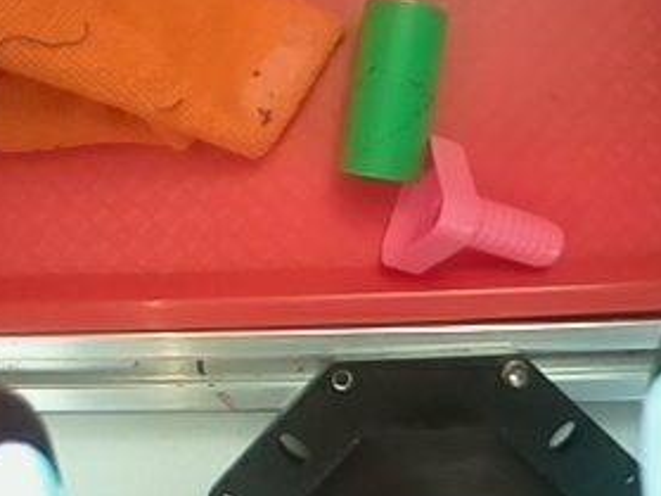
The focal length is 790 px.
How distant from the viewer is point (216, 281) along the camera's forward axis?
0.288 meters

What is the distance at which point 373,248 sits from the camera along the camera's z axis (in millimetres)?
288

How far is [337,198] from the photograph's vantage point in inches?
11.34

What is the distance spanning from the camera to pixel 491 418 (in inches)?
10.46

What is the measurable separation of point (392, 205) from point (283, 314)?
5.5 centimetres

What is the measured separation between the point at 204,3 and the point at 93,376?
0.464 feet

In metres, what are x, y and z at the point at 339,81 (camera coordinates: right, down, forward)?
(0.003, -0.060, 0.284)

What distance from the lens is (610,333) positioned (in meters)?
0.283

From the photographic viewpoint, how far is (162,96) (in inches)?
10.01

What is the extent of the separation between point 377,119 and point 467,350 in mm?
88

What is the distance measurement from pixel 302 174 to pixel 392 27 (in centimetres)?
6.4

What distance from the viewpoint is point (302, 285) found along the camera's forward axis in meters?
0.283

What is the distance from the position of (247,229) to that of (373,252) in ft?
0.154

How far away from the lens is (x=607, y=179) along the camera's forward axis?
0.283m

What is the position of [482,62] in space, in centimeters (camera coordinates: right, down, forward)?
(5.6, -6.8, 28.3)

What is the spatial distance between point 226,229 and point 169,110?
5.3 cm

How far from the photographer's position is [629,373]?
0.284 meters

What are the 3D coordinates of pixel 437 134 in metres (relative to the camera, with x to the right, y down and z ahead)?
(0.039, -0.041, 0.284)
